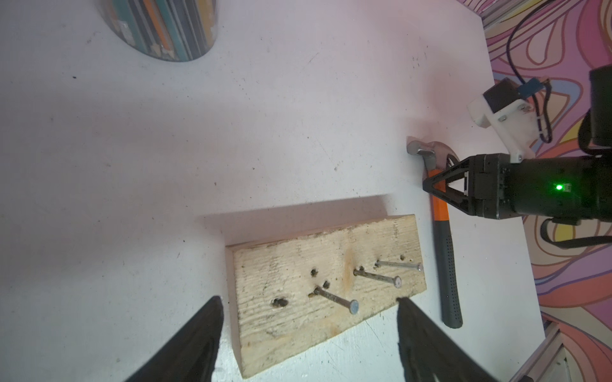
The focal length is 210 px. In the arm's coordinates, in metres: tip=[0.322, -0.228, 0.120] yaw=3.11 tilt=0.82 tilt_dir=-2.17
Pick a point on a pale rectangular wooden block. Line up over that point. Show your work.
Pale rectangular wooden block: pixel (281, 264)
Going straight down, the gripper lands at: (259, 280)
Error right in the image ≈ 0.017 m
Error up in the image ≈ 0.010 m
Image right, in the arm's axes = (cos(yaw), sin(yaw)) = (cos(3.11), sin(3.11)) = (-1.000, 0.032)
Image up, in the arm's axes = (-sin(yaw), cos(yaw)) = (-0.032, -1.000)
Move = error right * image right + error up * image up = 0.017 * (-1.000, 0.032) + 0.010 * (-0.032, -1.000) = (-0.017, -0.009) m
Target = tip + move = (0.322, -0.228) + (-0.017, -0.009) = (0.305, -0.237) m
Length of the move = sqrt((-0.017)^2 + (-0.009)^2) = 0.019 m
Already lined up (within 0.02 m)? 0.019 < 0.02, so yes
